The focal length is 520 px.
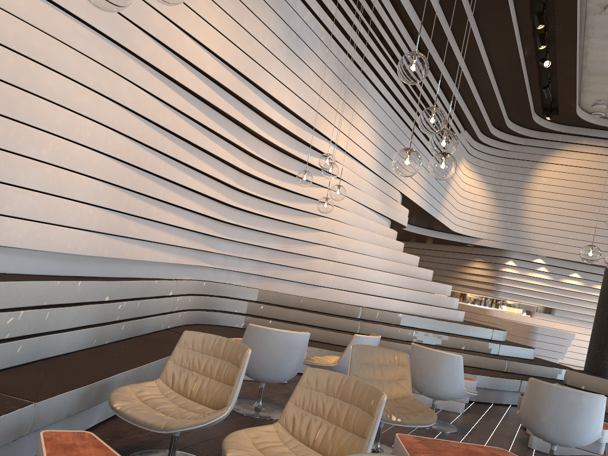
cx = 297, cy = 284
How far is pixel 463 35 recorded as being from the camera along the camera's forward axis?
28.7 feet

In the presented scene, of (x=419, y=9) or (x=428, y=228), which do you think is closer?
(x=419, y=9)

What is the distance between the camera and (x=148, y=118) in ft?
12.9

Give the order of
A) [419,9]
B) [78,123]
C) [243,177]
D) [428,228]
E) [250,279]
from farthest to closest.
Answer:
[428,228], [419,9], [250,279], [243,177], [78,123]

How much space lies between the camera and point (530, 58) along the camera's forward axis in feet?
32.4

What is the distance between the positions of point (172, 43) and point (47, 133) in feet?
4.08

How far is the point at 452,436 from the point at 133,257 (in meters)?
3.30

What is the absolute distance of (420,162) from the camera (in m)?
3.03

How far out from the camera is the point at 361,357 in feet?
13.7

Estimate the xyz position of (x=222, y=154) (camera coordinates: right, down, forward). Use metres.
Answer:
(-0.72, -1.25, 5.01)

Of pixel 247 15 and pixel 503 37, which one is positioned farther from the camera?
pixel 503 37

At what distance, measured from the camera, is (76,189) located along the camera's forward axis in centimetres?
344

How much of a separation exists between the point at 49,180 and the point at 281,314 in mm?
3892

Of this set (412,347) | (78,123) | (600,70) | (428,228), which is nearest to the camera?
(78,123)

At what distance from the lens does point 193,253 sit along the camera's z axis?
565 centimetres

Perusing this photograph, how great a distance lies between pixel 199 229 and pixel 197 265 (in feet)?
3.07

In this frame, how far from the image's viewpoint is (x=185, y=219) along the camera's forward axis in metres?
5.03

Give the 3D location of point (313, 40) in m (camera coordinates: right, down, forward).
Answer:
(0.16, -2.62, 5.62)

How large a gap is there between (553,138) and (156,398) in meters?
13.1

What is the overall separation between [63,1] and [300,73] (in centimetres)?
287

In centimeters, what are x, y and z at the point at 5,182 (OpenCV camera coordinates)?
(-166, -58, 297)

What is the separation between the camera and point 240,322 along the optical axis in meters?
6.60

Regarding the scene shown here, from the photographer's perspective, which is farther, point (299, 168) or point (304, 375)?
point (299, 168)
